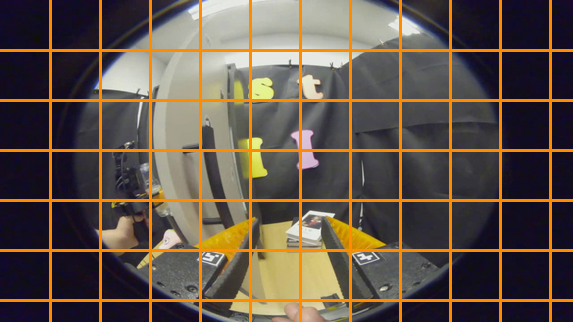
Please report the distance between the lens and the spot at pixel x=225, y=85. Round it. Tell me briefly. 39 centimetres from the camera.
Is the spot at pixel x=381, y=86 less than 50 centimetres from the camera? no
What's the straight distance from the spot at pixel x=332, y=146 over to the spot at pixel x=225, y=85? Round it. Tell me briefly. About 86 centimetres, straight-line.
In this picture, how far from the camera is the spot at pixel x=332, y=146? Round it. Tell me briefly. Close to 103 centimetres.
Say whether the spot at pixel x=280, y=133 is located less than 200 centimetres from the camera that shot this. yes
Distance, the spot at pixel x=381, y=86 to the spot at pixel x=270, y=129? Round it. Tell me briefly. roughly 89 centimetres
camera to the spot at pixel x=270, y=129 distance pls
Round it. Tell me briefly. The camera is 100 centimetres from the spot at pixel x=270, y=129.
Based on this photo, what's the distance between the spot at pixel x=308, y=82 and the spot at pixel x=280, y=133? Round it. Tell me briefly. Around 58 centimetres.
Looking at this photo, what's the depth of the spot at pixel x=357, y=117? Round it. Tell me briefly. About 98 centimetres.
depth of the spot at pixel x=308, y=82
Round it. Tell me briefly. Estimated at 101 centimetres.
